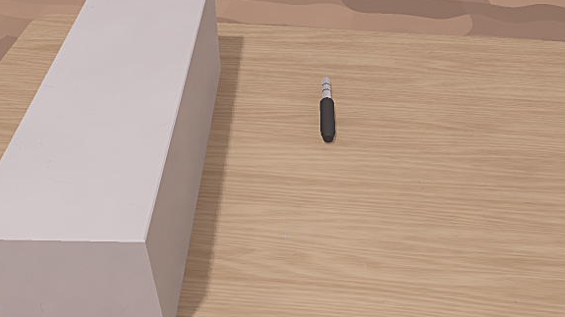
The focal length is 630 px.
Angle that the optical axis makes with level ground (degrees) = 41 degrees
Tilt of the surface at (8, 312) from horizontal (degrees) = 90 degrees
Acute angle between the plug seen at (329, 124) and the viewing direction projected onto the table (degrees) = 2 degrees
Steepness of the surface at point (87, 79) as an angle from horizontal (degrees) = 0 degrees
